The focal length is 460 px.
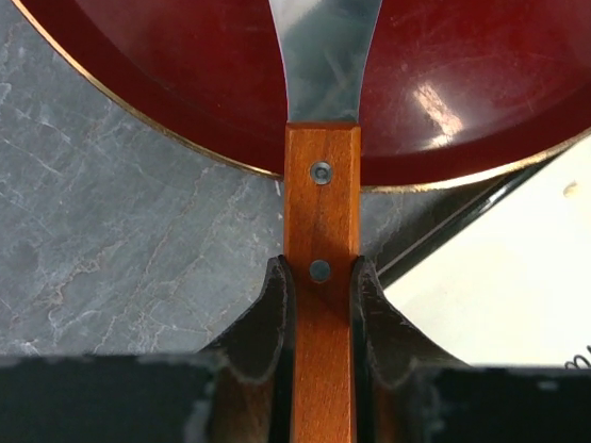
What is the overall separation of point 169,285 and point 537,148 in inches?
6.51

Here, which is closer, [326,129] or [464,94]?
[326,129]

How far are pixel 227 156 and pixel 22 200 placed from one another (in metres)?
0.10

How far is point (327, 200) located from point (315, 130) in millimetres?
21

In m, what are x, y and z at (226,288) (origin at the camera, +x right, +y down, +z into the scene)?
(-0.031, 0.030, 0.213)

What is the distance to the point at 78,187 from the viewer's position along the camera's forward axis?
0.20 metres

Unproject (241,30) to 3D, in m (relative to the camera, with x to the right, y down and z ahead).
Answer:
(-0.021, -0.075, 0.181)

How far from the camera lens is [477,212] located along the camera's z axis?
0.597 ft

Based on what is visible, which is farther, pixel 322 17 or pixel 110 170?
pixel 110 170

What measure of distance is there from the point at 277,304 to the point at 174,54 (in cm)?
12.3

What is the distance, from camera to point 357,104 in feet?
0.46

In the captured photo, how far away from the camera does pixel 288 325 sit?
0.310ft

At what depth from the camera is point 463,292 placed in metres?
0.21

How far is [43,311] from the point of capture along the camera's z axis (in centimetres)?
22.0

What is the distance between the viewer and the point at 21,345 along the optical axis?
0.22 metres

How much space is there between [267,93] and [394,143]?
0.06 meters

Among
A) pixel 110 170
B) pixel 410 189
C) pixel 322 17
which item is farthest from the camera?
pixel 110 170

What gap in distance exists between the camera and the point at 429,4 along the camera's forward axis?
176 mm

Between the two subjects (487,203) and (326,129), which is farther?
(487,203)

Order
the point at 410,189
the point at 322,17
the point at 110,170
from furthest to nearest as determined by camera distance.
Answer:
the point at 110,170 → the point at 410,189 → the point at 322,17

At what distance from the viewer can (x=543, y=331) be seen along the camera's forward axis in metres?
0.21

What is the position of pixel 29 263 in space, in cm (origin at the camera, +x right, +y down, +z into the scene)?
(-11.7, 1.8, 21.4)

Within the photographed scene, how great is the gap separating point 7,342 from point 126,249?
0.07 metres
